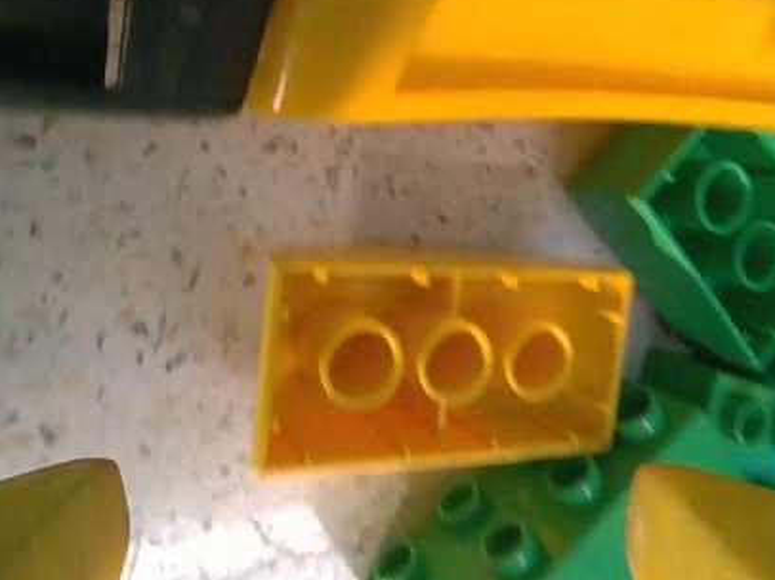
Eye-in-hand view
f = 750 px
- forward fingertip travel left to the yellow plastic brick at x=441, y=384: 3 cm
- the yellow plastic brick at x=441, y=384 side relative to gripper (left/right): right
